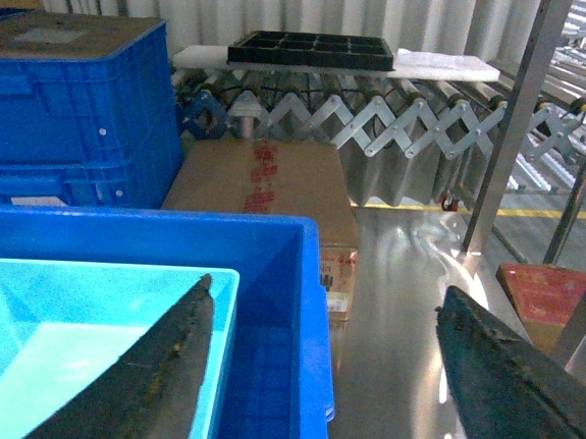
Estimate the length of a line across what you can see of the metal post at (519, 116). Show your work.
Real size ~ 5.0 cm
Edges: (505, 112), (529, 120)
Size in the image = sqrt((529 - 505)**2 + (120 - 112)**2) = 25 px
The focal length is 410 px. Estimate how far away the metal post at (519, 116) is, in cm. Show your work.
Depth = focal length * real size / size in the image = 410 * 5.0 / 25 = 82.0 cm
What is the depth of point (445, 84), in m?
1.156
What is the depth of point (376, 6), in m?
1.511
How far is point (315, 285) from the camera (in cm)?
38.3
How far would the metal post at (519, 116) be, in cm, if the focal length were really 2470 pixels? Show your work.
Depth = focal length * real size / size in the image = 2470 * 5.0 / 25 = 494.0 cm
